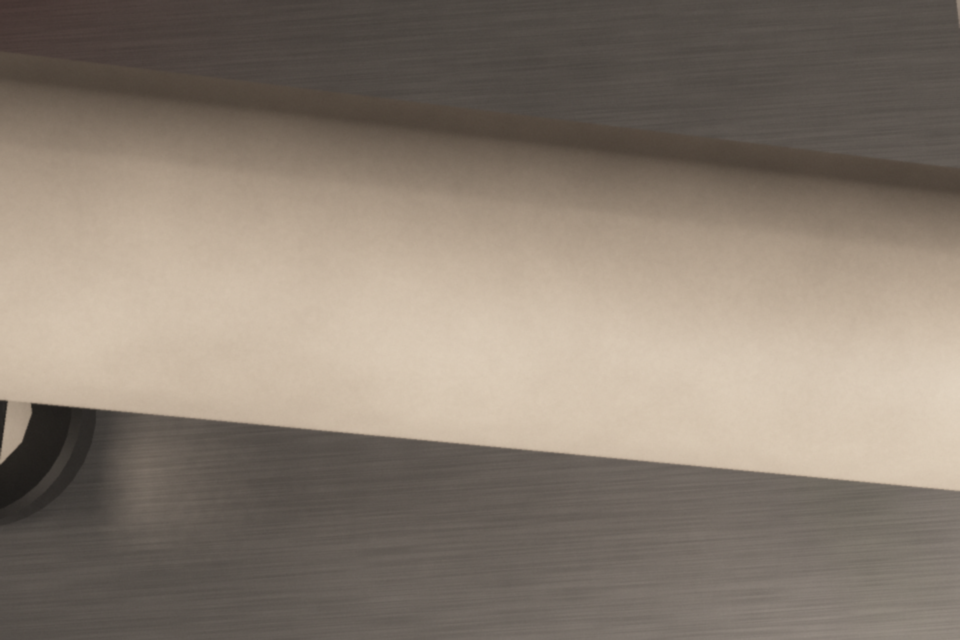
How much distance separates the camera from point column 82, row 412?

77.8 centimetres

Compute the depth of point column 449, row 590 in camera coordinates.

79.1 centimetres

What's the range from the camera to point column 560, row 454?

80.0 centimetres

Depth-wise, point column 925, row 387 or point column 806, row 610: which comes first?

point column 925, row 387

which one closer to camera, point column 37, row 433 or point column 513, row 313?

point column 513, row 313

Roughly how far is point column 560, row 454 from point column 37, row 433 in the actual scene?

25.6 centimetres

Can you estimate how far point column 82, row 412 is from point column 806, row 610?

36.8 centimetres

